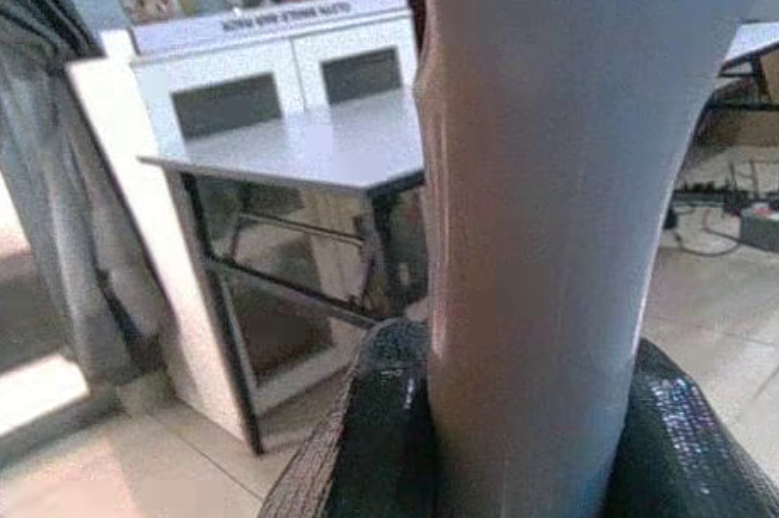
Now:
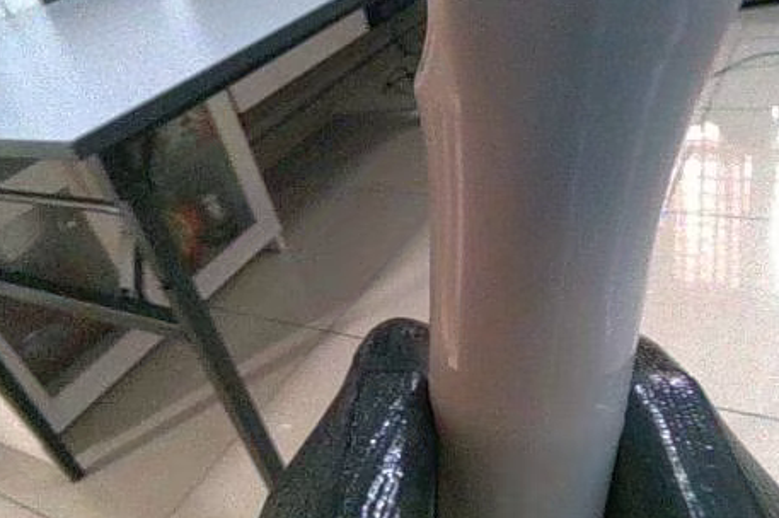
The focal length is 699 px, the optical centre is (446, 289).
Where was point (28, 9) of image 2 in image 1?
[319, 106]
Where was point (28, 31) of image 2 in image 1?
[320, 121]
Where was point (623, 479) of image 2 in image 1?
on the gripper
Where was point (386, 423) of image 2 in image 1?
on the gripper
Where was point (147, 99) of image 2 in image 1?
[401, 172]
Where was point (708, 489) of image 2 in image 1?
on the gripper
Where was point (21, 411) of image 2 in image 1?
[238, 390]
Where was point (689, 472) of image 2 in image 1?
on the gripper
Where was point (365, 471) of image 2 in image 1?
on the gripper
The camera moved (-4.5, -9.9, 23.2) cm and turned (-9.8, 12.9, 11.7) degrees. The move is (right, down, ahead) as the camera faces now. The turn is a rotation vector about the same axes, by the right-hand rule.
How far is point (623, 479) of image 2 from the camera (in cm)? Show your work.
Same point in image 1: it moves with the camera, so can't triangulate
Depth ≈ 6.7 cm
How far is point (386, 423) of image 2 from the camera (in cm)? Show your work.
Same point in image 1: it moves with the camera, so can't triangulate
Depth ≈ 6.3 cm
